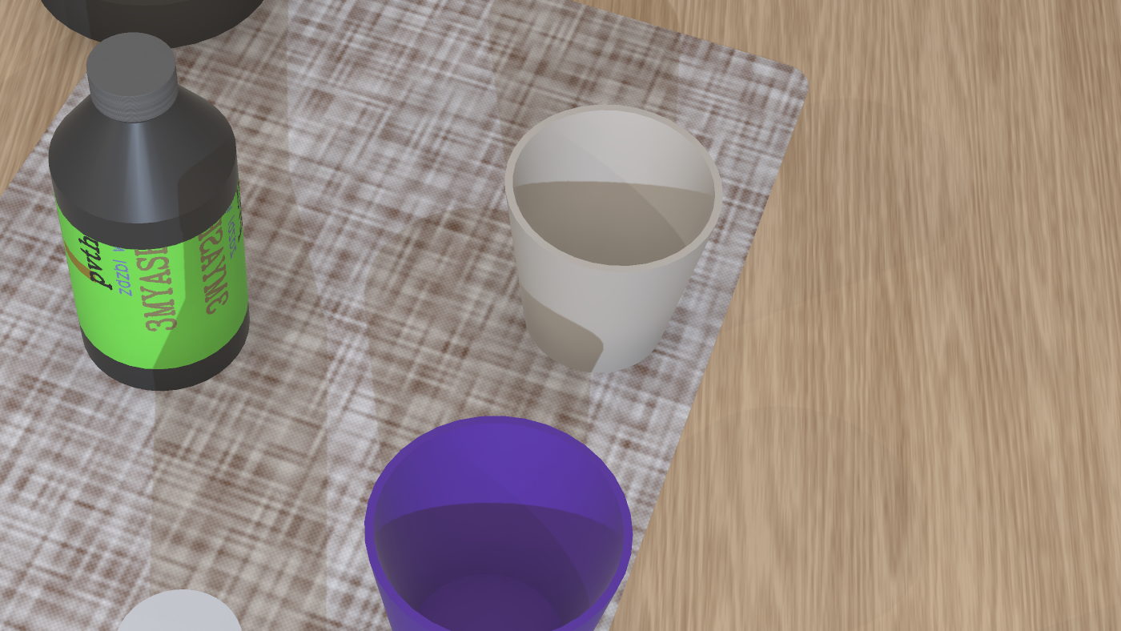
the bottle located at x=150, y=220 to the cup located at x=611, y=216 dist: 0.201 metres
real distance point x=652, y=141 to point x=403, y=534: 0.193 metres
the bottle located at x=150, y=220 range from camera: 0.705 metres
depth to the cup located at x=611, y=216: 0.822 metres
